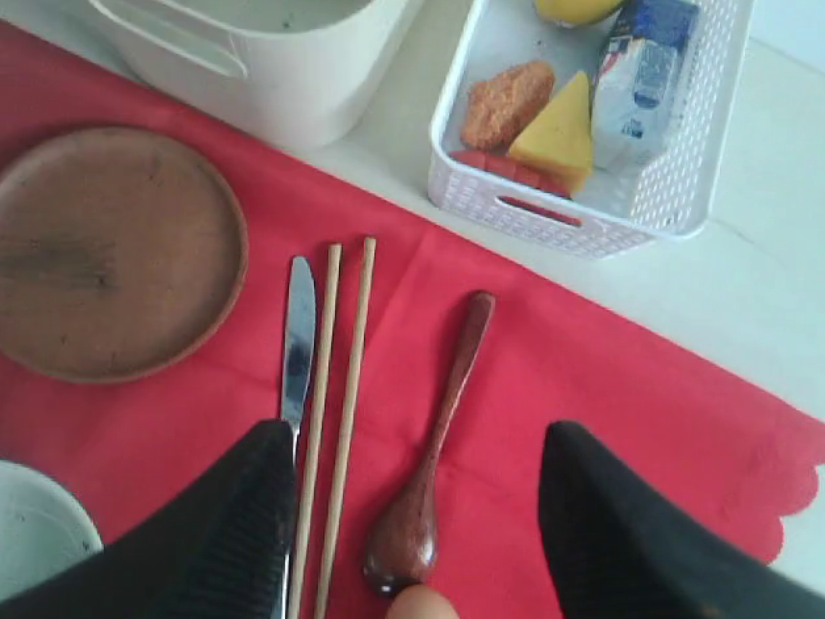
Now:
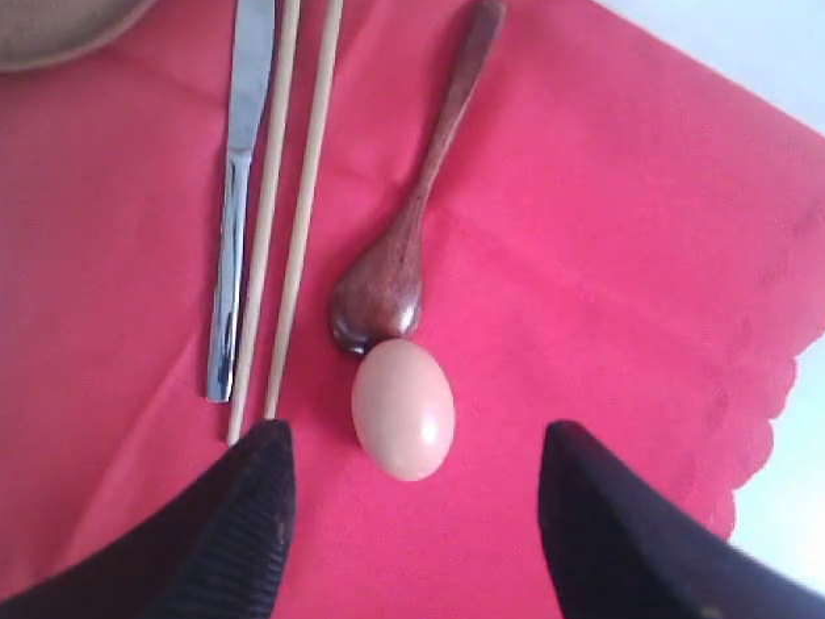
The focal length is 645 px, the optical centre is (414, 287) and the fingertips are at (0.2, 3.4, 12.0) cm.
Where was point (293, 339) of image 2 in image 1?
[333, 585]
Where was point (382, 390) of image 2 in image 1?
out of view
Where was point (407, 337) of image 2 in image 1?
[426, 581]
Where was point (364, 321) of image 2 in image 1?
[391, 569]
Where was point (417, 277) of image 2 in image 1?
[432, 528]
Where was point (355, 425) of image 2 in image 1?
out of view
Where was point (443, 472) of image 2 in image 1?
out of view
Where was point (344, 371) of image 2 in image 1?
[376, 612]
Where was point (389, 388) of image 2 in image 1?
out of view
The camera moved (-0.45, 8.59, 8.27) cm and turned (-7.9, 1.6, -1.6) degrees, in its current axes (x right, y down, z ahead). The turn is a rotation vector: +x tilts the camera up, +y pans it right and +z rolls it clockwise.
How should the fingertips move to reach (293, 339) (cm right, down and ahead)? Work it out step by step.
Same point in image 1: (333, 585)
Lens distortion: small
With the camera's turn undone = (333, 585) rotated by (7.9, -1.6, 1.6) degrees = (313, 481)
Shift in y = 481 - 339 = 142 px
Pixels from centre = 481 - 287 = 194 px
Depth = (focal length × move down - pixels from centre × move ahead) / shift = (645 × 8.59 - 194 × 8.27) / 142 = (5540.55 - 1604.38) / 142 = 3936.17 / 142 = 27.7 cm
Right of the camera = (x - centre x) × depth / focal length = (293 - 414) × 27.7 / 645 = -5.2 cm
Down from the camera = (y - centre y) × depth / focal length = (339 - 287) × 27.7 / 645 = 2.2 cm
Offset = (right, down, depth) - fingertips = (-5.2, 2.2, 27.7) - (0.2, 3.4, 12.0) = (-5.4, -1.2, 15.7) cm
Would closing now pinch that exact spot? no
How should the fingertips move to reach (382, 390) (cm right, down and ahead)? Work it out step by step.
Same point in image 1: out of view, so can't triangulate
Estimated depth ≈ 25.5 cm
Right of the camera = (x - centre x) × depth / focal length = (382 - 414) × 25.5 / 645 = -1.3 cm
Down from the camera = (y - centre y) × depth / focal length = (390 - 287) × 25.5 / 645 = 4.1 cm
Offset = (right, down, depth) - fingertips = (-1.3, 4.1, 25.5) - (0.2, 3.4, 12.0) = (-1.5, 0.7, 13.5) cm
Would closing now pinch that exact spot? no
